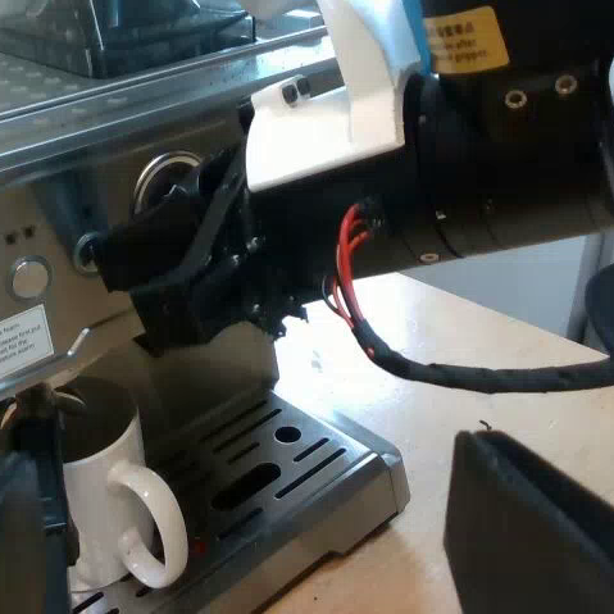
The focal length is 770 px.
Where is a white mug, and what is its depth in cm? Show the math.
Location: (117, 497)
Edges: (116, 386), (129, 570)
Size in pixels = sqrt((129 - 116)**2 + (570 - 386)**2) = 184 px
Actual size ~ 10.2 cm
Distance = focal length * actual size / size in pixels = 770 * 10.2 / 184 = 42.7 cm
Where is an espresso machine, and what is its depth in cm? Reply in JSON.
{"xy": [14, 241], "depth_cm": 29.2}
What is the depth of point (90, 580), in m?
0.439
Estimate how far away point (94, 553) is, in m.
0.429
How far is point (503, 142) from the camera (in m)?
0.208
